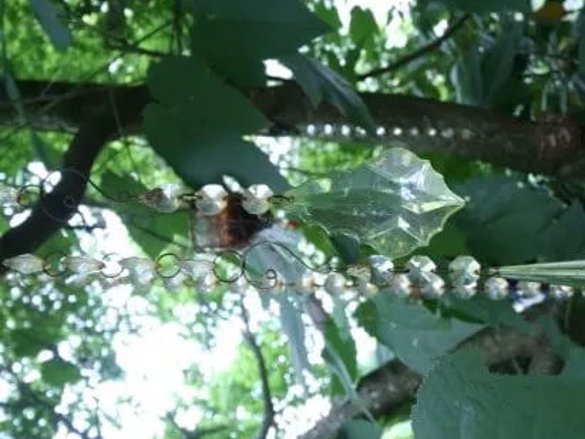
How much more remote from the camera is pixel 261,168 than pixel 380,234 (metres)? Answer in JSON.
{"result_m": 0.125}
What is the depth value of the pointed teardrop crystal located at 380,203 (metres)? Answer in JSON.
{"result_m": 0.568}
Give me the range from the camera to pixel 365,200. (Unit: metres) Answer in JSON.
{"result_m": 0.569}
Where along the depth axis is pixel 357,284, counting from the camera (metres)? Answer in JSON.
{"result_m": 0.604}
